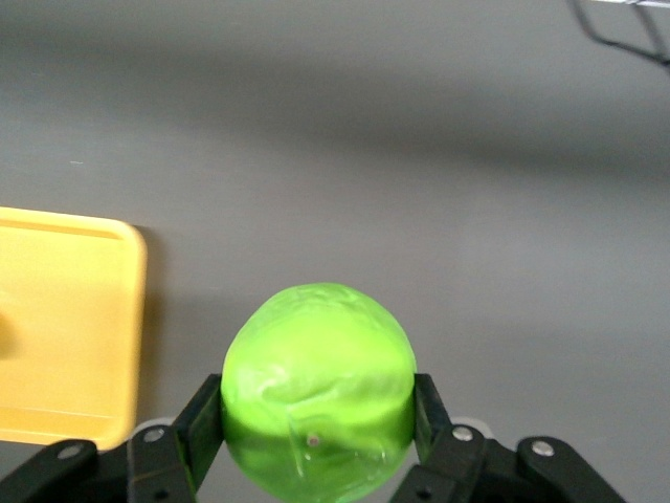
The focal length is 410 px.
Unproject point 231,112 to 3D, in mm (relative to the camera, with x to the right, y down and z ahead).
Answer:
(-119, -158, 455)

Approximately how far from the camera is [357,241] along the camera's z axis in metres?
0.468

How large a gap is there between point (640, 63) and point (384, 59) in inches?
11.43

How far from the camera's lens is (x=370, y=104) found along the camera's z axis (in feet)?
1.496

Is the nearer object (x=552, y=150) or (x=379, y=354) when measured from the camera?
(x=379, y=354)

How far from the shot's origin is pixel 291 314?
0.466 ft

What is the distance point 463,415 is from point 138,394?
389 millimetres

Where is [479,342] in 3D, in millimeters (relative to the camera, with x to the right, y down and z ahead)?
(169, 105, 479)

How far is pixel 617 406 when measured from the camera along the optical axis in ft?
1.602

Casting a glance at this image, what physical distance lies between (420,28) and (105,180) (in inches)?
15.61

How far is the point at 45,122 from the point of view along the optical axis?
455mm

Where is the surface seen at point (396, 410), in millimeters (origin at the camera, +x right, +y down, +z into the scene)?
(19, 52, 133)

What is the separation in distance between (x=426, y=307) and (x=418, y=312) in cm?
1.2

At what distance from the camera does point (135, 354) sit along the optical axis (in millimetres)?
458

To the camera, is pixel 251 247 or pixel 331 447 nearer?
pixel 331 447

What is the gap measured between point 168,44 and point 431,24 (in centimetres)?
29.6

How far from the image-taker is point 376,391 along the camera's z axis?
12.9 centimetres

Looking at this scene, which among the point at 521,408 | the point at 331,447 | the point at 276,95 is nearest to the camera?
the point at 331,447

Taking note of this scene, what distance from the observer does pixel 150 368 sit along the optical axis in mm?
477

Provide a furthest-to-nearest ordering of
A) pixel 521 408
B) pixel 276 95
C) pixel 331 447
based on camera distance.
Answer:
pixel 521 408
pixel 276 95
pixel 331 447

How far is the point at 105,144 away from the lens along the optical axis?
45.7 centimetres

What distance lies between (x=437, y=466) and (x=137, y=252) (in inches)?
16.69

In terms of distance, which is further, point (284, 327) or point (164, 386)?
point (164, 386)
